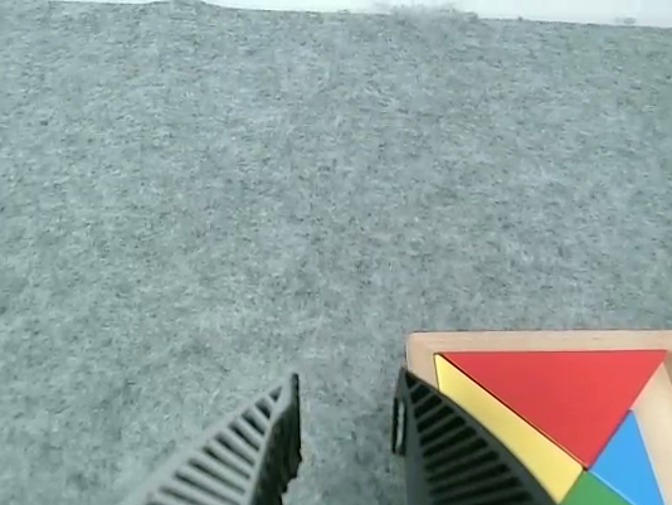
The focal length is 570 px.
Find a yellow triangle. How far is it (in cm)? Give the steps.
Location: (551, 466)
Endpoints: (435, 356), (571, 485)
Apparent size = √((571 - 435)² + (485 - 356)²) = 187 px
Real size ≈ 6.8 cm
Depth = focal length × real size / apparent size = 570 × 6.8 / 187 = 20.7 cm
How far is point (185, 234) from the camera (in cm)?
27.1
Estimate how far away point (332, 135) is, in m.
0.318
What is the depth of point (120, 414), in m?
0.216
